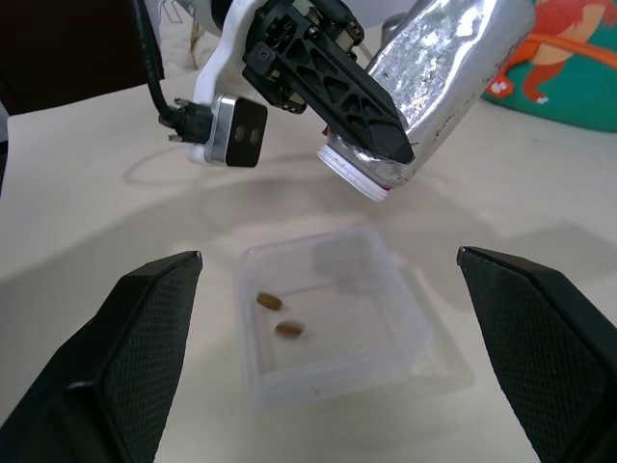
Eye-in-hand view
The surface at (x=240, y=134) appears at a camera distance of 22.9 cm.
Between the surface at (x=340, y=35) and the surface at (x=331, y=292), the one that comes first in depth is the surface at (x=340, y=35).
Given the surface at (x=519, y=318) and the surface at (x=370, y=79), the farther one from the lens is the surface at (x=370, y=79).
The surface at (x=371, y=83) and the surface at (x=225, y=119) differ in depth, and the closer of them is the surface at (x=371, y=83).
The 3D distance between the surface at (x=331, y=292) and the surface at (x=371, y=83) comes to 16.8 cm.
